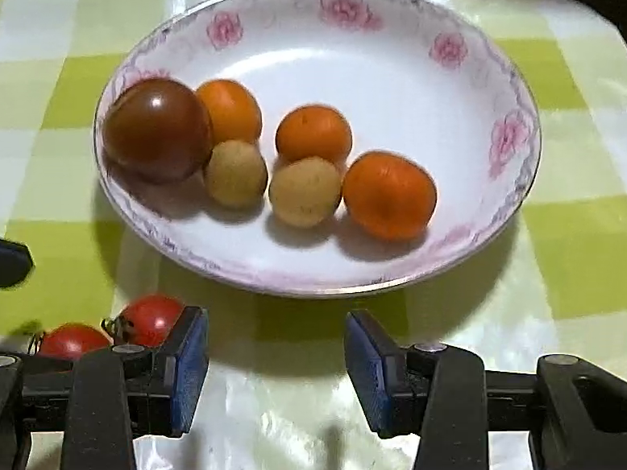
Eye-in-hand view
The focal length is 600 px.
Given the white plate at column 420, row 84, is the red cherry tomato at column 147, row 320 down or up from it in the picture? Answer in JSON.
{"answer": "down"}
Depth check: is the red cherry tomato at column 147, row 320 closer to or farther from the camera than the white plate at column 420, row 84 is? Answer closer or farther. Answer in JSON.
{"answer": "closer"}
Express, in the camera's frame, the shift needed to bring the red cherry tomato at column 147, row 320 to the location of the orange at column 388, row 193: left/right, up/down, forward/back. (in cm) Positive means right and down and forward. Answer in JSON.
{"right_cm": 8.0, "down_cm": -3.9, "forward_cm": 2.4}
Looking at the gripper camera image, is the orange at column 388, row 193 wider than 1.4cm? Answer in JSON.
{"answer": true}
